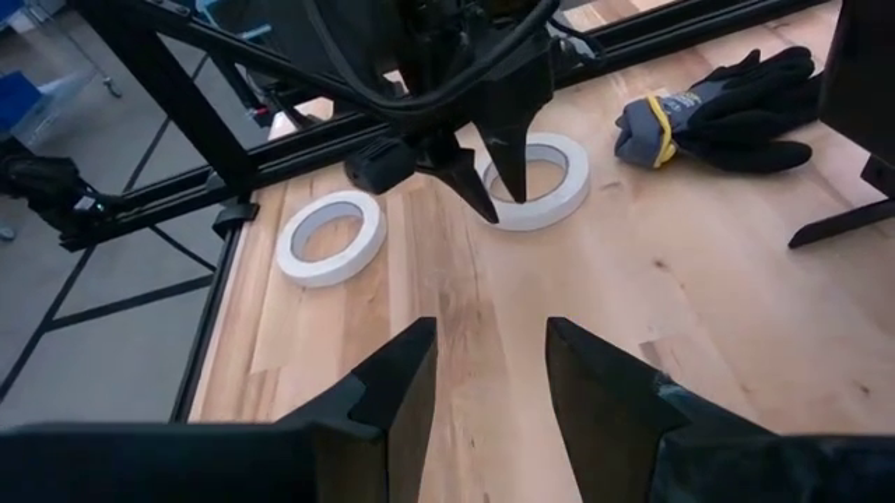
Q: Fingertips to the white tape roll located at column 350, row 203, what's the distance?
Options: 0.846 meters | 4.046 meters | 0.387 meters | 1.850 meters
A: 0.387 meters
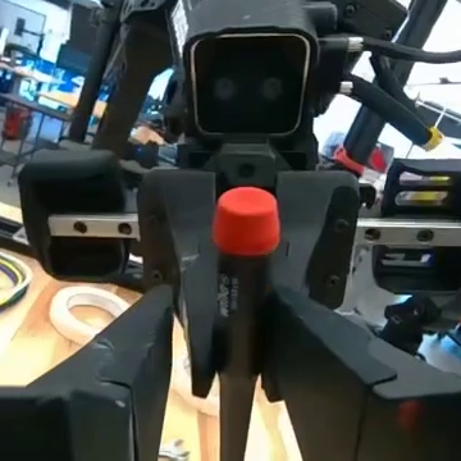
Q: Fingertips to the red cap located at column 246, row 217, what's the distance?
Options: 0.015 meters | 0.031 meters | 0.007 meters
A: 0.031 meters
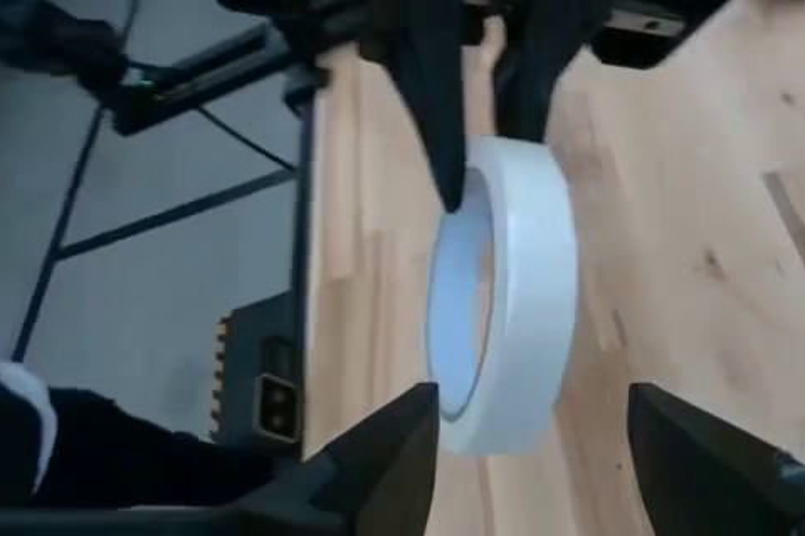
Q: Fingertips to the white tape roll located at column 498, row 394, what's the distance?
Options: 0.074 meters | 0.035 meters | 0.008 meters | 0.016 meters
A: 0.035 meters
